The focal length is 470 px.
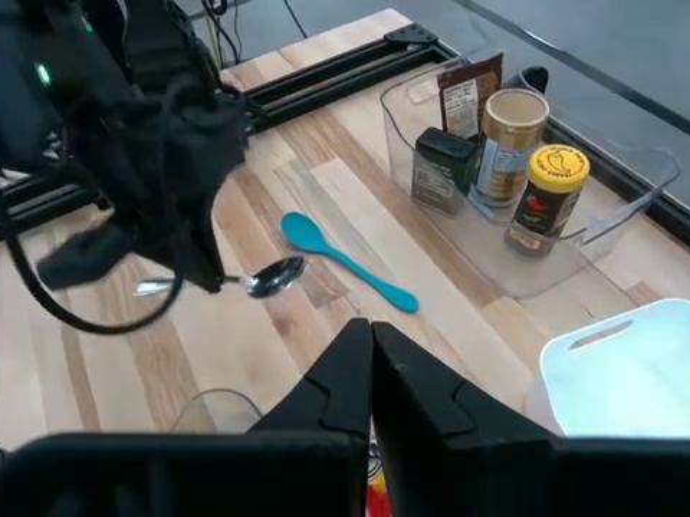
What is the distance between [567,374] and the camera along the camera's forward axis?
38.4cm

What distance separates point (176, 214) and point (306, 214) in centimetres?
24.5

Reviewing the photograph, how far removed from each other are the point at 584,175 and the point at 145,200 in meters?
0.35

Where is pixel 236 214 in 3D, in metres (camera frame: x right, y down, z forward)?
(-0.129, -0.052, 0.550)

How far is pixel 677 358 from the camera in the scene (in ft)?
1.25

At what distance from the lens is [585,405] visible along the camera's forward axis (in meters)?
0.39

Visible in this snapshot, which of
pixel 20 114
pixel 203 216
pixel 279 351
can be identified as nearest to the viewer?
pixel 20 114

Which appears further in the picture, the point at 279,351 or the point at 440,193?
the point at 440,193

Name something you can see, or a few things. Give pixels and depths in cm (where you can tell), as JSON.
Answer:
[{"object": "blue spoon", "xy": [350, 259], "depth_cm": 49.5}, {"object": "bowl", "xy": [275, 277]}]

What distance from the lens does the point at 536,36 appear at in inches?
96.96

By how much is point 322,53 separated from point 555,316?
1.748 ft

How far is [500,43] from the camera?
2431mm

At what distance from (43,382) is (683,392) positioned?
0.56 metres

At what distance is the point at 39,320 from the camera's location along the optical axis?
475 millimetres

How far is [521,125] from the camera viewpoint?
17.25 inches

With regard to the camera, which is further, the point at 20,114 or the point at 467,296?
the point at 467,296

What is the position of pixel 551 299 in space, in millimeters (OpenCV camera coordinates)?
(198, 40, 456)

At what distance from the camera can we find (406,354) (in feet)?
0.28
